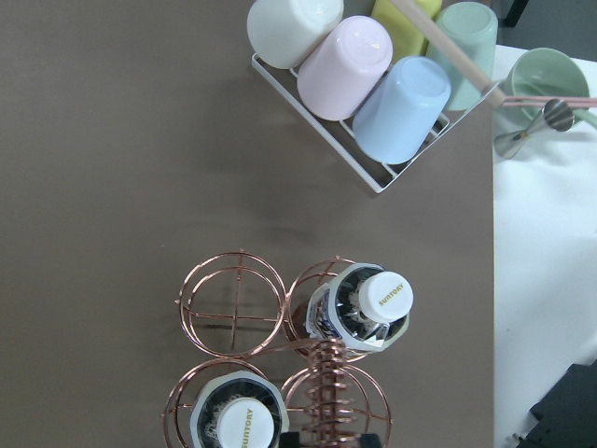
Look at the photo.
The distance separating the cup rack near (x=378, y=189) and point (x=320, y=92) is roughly 15.1 centimetres.
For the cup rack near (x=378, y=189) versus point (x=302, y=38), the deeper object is the cup rack near (x=378, y=189).
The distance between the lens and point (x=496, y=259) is 64.7 centimetres.
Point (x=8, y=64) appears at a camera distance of 49.9 centimetres.
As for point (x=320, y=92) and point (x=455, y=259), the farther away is point (x=455, y=259).
